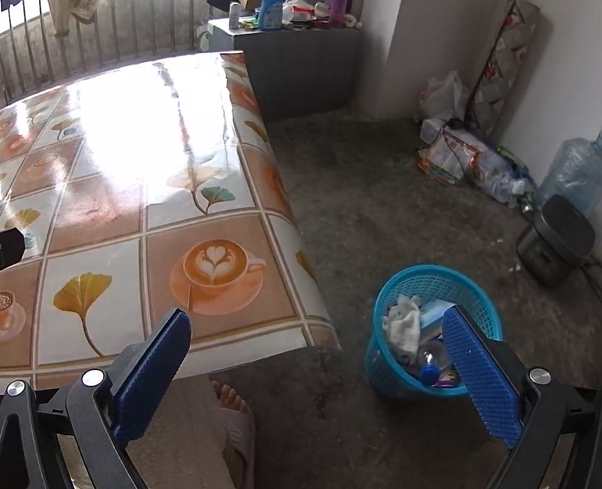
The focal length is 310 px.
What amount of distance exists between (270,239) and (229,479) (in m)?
0.23

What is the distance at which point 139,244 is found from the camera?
8.55 inches

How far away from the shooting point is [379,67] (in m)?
1.17

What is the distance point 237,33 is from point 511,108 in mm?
1287

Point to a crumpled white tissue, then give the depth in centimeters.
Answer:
[403, 322], 50.7 centimeters

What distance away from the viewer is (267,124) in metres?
1.22

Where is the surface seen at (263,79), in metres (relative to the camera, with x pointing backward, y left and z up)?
(-1.061, 0.151, 0.623)

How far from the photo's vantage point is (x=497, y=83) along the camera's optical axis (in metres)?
1.07

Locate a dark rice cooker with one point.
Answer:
(556, 248)

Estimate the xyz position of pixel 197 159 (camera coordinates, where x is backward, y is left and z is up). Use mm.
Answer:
(-287, 102, 82)

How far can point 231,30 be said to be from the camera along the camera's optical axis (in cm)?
92.5

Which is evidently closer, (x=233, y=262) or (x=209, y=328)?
(x=209, y=328)

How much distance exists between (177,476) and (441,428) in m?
0.59

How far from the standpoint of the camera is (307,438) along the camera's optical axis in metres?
0.54

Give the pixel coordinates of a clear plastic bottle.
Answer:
[431,357]

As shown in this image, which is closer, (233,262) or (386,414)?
(233,262)

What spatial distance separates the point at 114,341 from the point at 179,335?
0.10m

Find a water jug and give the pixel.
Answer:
(579, 172)

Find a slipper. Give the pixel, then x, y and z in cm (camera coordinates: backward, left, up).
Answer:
[236,421], at (-49.4, 12.1, -32.0)

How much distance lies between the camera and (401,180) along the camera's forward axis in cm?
106.2

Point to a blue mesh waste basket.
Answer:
(431, 329)

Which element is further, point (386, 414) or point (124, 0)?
point (124, 0)

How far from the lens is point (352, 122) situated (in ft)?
4.25
